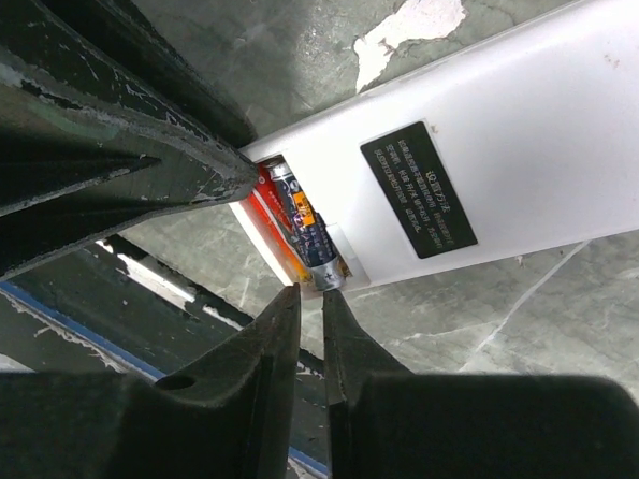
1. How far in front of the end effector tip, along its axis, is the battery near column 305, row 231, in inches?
It's 0.3 in.
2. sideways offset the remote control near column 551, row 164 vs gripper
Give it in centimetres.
Roughly 5.7 cm right.
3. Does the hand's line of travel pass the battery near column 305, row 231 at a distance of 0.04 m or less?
Yes.
